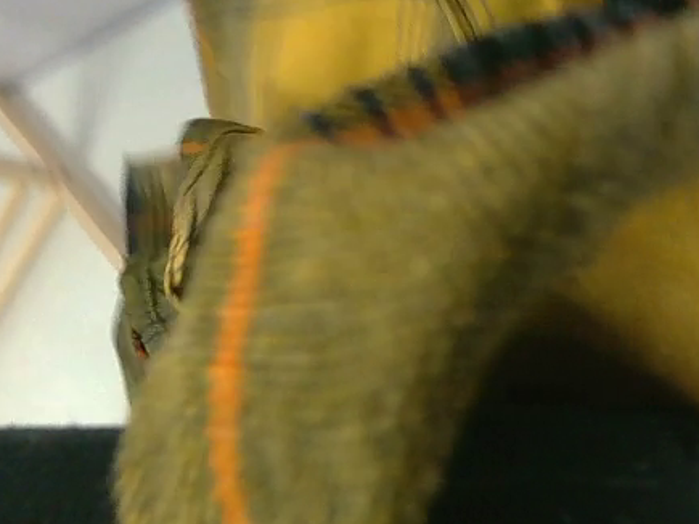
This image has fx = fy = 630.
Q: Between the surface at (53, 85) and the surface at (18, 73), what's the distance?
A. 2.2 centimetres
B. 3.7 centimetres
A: B
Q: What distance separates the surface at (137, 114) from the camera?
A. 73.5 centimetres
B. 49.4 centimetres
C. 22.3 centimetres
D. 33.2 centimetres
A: B
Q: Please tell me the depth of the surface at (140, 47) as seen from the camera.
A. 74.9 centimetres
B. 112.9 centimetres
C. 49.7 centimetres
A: C
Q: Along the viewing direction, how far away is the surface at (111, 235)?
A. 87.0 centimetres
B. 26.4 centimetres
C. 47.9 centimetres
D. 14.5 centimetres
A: C
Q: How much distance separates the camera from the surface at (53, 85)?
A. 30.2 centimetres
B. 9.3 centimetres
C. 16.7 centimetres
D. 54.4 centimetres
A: D
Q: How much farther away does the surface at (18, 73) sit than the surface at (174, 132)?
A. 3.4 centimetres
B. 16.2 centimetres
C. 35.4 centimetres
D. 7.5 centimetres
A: D
